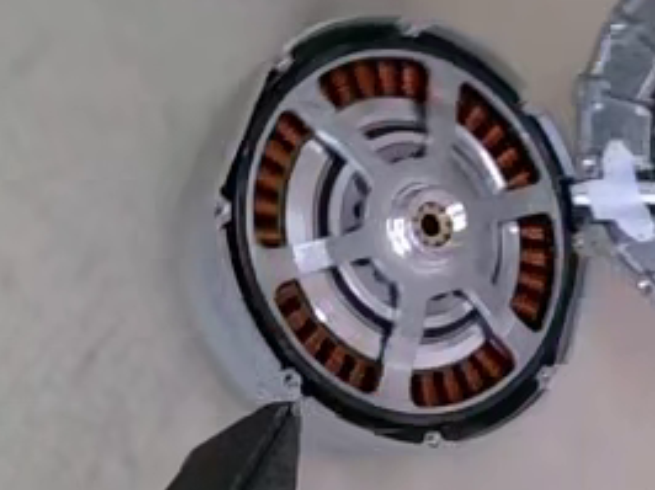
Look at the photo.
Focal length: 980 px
**Measure the width of the shiny spoked wheel at pixel [407, 267] from the image.
Options: 2.9 in | 1.9 in | 1.3 in**
2.9 in

